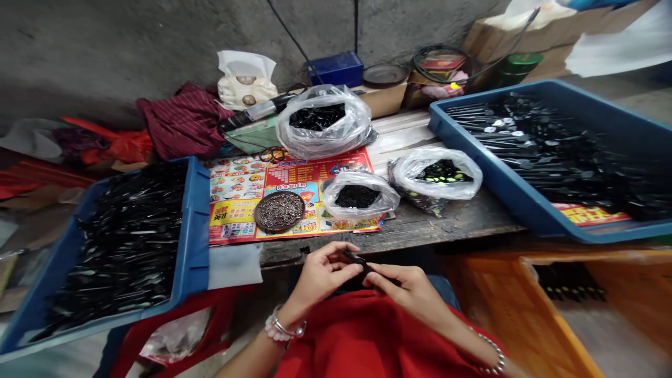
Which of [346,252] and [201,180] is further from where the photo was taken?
[201,180]

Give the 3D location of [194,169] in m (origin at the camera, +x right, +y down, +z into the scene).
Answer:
(-0.330, -0.057, 0.406)

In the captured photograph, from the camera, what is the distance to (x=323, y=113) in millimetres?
355

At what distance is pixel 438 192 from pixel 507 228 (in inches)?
5.97

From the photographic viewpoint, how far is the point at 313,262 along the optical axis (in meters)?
0.242

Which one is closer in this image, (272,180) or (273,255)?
(273,255)

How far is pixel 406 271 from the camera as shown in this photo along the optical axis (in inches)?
8.90

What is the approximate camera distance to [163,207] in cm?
36.3

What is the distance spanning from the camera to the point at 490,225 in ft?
0.989

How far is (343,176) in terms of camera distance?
34.5 cm

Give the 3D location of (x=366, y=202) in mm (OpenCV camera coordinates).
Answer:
(80, 42, 344)

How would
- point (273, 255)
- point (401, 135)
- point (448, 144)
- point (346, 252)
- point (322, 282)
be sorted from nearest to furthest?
1. point (322, 282)
2. point (346, 252)
3. point (273, 255)
4. point (448, 144)
5. point (401, 135)

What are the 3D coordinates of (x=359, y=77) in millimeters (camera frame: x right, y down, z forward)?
(84, -383, 435)

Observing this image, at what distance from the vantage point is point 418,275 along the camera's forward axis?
219mm

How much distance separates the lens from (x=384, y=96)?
0.448m

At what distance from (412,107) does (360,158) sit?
0.289 m

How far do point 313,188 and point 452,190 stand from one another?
0.934 feet

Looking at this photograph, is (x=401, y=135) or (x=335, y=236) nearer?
(x=335, y=236)

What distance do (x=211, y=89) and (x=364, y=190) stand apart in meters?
0.570

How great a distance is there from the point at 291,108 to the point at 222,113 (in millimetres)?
184

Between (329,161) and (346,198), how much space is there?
160 mm

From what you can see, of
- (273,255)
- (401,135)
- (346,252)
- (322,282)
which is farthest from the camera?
(401,135)

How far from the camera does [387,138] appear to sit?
46.4 centimetres
